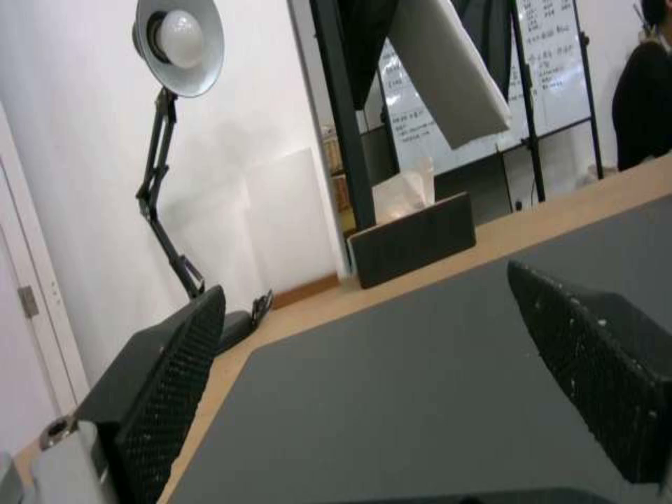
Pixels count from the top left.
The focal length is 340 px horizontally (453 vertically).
**Question:** Work out how far point column 61, row 65 is from the camera's viewpoint. Report lengths in cm. Leave out the unit.
**Answer:** 79.7

**Question:** What's the length of the vector from point column 64, row 174 to point column 378, row 311 in cm? Leave out the unit.
**Answer:** 84.7

**Question:** Say the depth of point column 654, row 211. Report lengths in cm. Leave out the unit.
**Answer:** 50.2

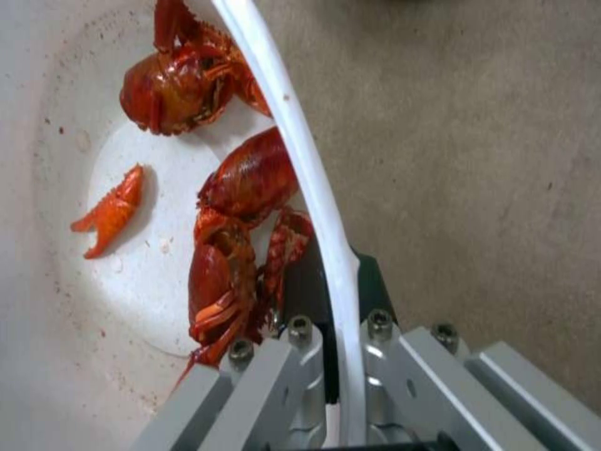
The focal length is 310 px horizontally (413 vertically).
**Question:** Work out how far point column 486, row 173 is from the camera's viewpoint. Report lengths in cm. Leave out the unit.
**Answer:** 67.1

**Question:** What's the length of the vector from point column 486, row 173 to point column 432, row 207 in cm? Leave out the unit.
**Answer:** 12.3

**Question:** Say the depth of point column 439, row 128. Report lengths in cm. Leave out the unit.
**Answer:** 69.7

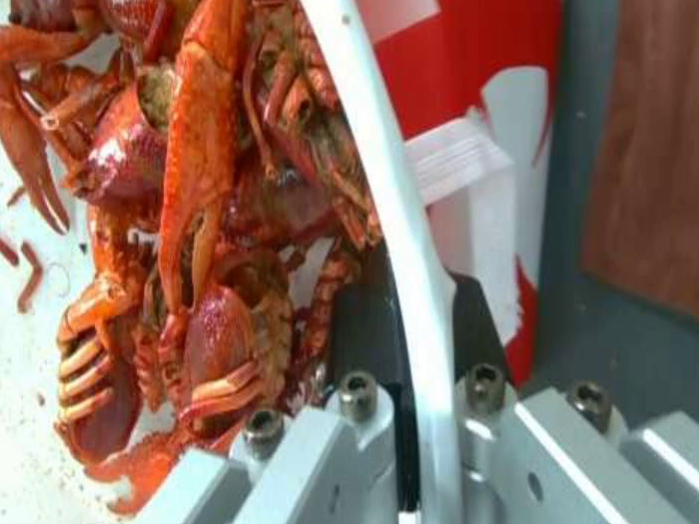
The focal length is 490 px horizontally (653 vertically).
**Question:** Work out how far point column 98, row 337 is from the camera's viewpoint. Report lengths in cm. Leave out the unit.
**Answer:** 15.1

**Question:** What's the length of the vector from point column 426, row 81 to point column 280, row 359 in cm? Leave out the unit.
**Answer:** 20.3

**Question:** Say the depth of point column 280, row 359. Report lengths in cm. Leave out the unit.
**Answer:** 14.1

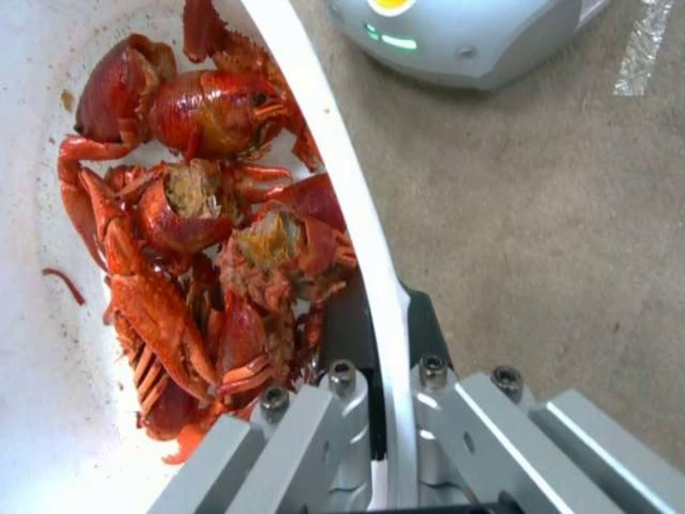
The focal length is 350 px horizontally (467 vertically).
**Question:** Work out how far point column 75, row 325 is from the camera's viewpoint. Report lengths in cm. Leave out the unit.
**Answer:** 17.6

**Question:** What's the length of the vector from point column 644, row 31 to point column 476, row 95 in cm? Leave out the unit.
**Answer:** 27.3

**Question:** Say the depth of point column 182, row 283. Report lengths in cm. Leave out the unit.
**Answer:** 14.8

